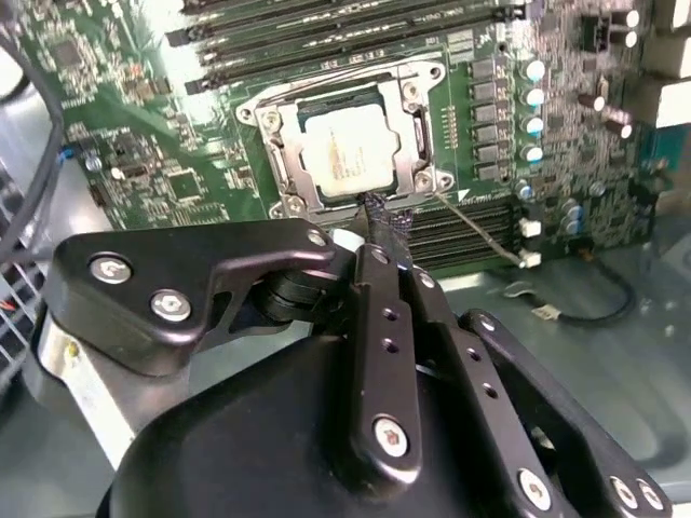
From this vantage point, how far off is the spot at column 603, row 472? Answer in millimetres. 79 millimetres
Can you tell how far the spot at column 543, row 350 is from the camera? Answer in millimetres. 204 millimetres
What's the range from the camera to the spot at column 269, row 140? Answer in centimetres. 21.5 centimetres
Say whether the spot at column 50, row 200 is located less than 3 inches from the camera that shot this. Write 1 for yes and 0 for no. 0
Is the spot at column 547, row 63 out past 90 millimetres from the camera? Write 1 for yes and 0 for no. 1
